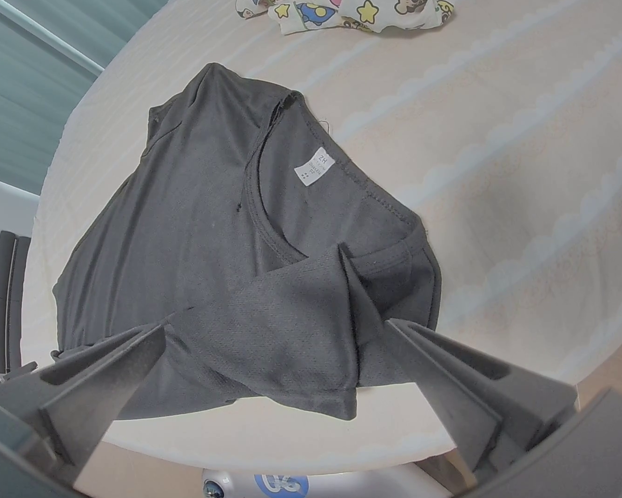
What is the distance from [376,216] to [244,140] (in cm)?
14.8

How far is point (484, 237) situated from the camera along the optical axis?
14.1cm

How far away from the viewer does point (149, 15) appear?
2.439 feet

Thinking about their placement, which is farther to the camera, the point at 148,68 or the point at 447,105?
the point at 148,68

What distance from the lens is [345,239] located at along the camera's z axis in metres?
0.17

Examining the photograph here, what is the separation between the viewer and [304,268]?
162 millimetres

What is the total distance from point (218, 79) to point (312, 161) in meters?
0.17

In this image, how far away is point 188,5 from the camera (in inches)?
17.15

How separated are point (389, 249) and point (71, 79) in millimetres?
1931

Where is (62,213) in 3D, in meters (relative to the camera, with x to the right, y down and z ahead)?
(-0.674, -0.069, 0.441)

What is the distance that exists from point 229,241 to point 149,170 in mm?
180

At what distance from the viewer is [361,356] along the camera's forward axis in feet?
0.48

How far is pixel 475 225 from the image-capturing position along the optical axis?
144 mm

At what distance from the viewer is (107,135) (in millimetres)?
405

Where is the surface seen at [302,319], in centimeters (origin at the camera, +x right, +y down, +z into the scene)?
(-0.4, 4.5, 15.3)

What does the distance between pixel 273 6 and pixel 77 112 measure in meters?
1.24

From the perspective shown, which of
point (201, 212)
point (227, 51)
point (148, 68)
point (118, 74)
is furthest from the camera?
point (118, 74)

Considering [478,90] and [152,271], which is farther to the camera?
[152,271]

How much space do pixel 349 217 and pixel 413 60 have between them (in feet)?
0.52

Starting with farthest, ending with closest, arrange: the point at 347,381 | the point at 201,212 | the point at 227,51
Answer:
the point at 227,51 > the point at 201,212 > the point at 347,381

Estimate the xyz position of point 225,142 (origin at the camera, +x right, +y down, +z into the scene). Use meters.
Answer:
(-0.087, -0.110, 0.224)

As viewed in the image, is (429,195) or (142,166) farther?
(142,166)

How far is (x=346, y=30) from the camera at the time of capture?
202 millimetres
